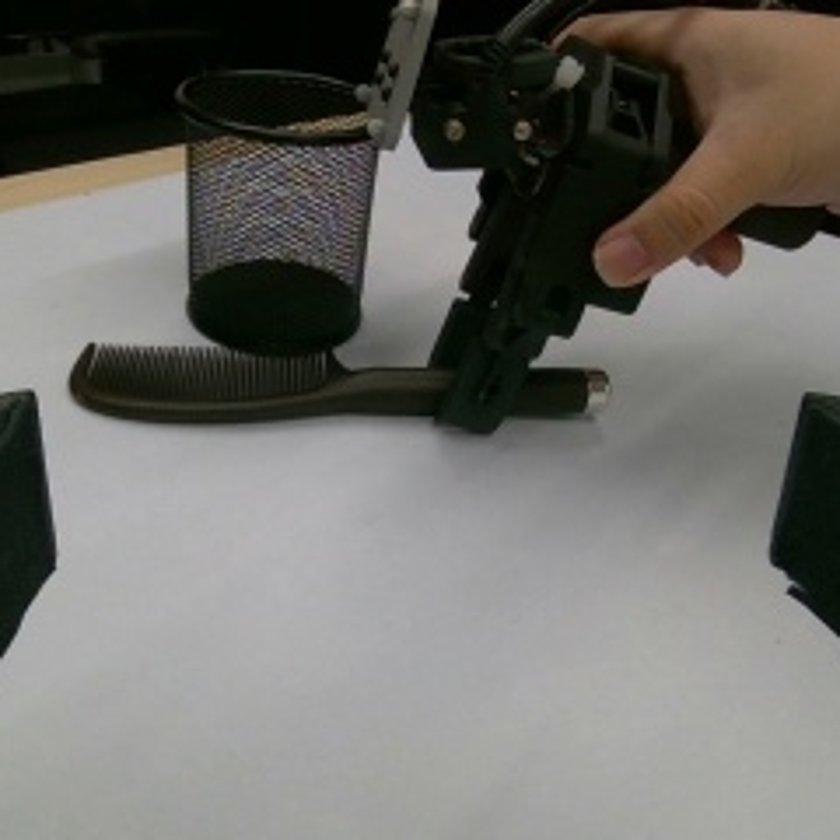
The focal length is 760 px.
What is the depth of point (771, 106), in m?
0.229
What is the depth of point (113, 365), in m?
0.313
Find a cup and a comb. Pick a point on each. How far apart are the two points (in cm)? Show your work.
Cup: pixel (285, 155), depth: about 28.3 cm
Comb: pixel (138, 383), depth: about 30.4 cm
Offset in the image plane: about 10.4 cm
Depth offset = 30.4 - 28.3 = 2.1 cm
Distance = sqrt(offset in the image plane^2 + depth offset^2) = sqrt(10.4^2 + 2.1^2) = 10.6 cm
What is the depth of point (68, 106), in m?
1.241
